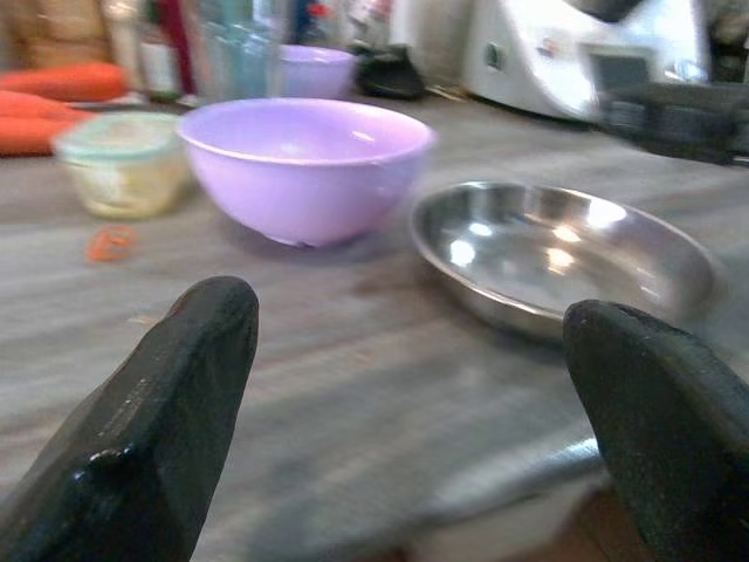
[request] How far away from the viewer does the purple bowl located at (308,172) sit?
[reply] 8.4 inches
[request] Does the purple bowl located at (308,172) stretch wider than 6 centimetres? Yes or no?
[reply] Yes
